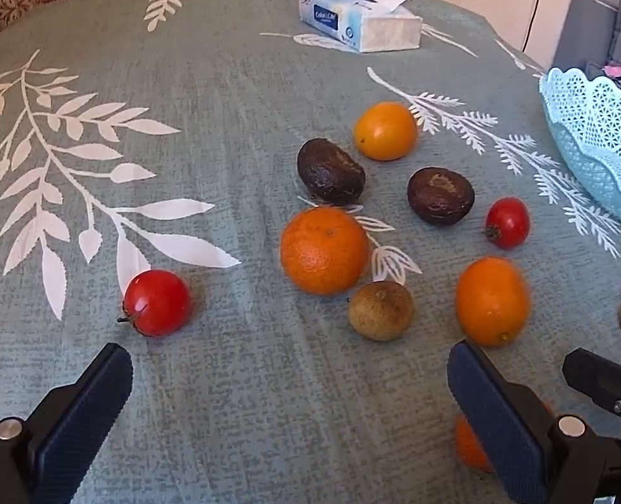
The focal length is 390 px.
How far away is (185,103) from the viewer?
27.2cm

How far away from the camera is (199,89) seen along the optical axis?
28.7 cm

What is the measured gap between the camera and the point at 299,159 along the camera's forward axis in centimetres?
20.6

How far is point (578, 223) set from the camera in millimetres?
239

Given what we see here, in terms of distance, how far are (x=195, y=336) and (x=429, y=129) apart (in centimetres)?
23.2

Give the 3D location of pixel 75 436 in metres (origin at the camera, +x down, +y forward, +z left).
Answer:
(0.043, 0.070, 0.052)

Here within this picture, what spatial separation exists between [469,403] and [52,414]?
4.15 inches

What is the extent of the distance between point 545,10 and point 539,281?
156.6 centimetres

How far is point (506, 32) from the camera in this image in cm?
119.6

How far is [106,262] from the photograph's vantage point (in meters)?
0.173

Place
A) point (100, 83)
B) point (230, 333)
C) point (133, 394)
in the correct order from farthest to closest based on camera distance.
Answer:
point (100, 83) → point (230, 333) → point (133, 394)

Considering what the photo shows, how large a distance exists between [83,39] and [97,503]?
45.6 centimetres

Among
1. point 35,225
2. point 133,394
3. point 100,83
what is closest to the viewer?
point 133,394

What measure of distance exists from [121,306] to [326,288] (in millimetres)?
90

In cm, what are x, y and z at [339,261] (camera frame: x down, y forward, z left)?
(0.4, 16.2, -1.2)

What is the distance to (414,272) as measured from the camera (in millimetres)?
194

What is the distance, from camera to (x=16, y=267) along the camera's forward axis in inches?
6.32

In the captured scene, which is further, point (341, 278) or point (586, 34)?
point (586, 34)

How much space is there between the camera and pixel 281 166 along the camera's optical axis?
23.5cm

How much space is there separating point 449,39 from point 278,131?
1.140 feet

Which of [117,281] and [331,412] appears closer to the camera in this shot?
[331,412]

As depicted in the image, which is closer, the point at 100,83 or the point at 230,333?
the point at 230,333

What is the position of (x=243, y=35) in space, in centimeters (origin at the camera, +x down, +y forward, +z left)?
(-22.7, 36.2, 6.8)
